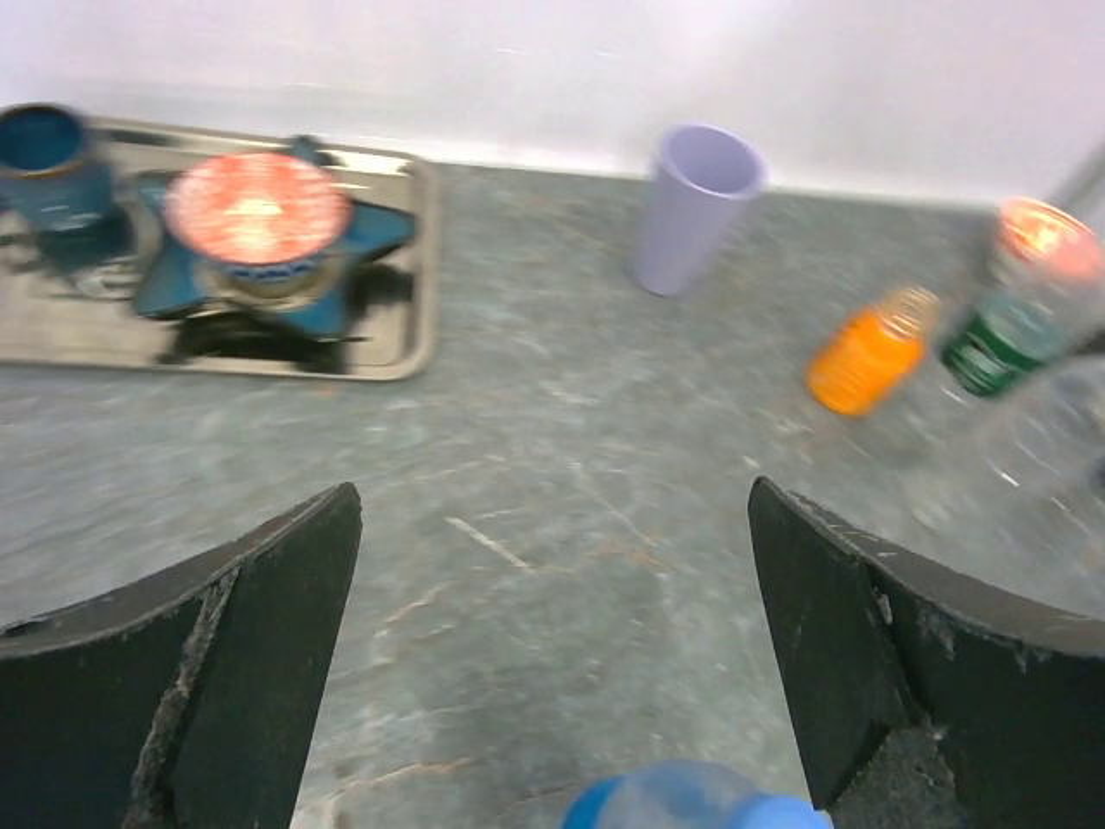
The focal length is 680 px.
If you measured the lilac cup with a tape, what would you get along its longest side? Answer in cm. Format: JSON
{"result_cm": 13.7}
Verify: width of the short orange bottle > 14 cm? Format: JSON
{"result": false}
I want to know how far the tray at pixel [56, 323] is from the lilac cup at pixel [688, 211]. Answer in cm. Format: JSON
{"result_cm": 47.0}
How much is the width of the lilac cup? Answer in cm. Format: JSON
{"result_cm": 7.5}
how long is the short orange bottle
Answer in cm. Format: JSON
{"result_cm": 11.9}
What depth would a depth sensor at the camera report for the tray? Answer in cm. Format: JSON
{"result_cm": 47.7}
